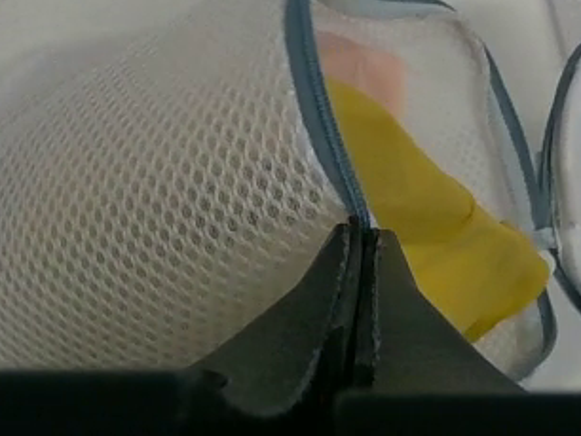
Guess how far point [380, 292] is from the lens. A rough figure will do. -> About 11cm.
Guess how far point [251, 281] is from the lens. A rough figure will do. -> About 16cm.
Guess how far point [12, 342] is from the lens. A rough figure will do. -> About 19cm.
Guess how far point [44, 31] is from the lens. A rough figure will do. -> About 29cm.
Guess how far point [519, 44] is from the lens. A rough figure will do. -> About 49cm.
Guess how far point [230, 215] is from the lens. A rough figure will do. -> About 16cm.
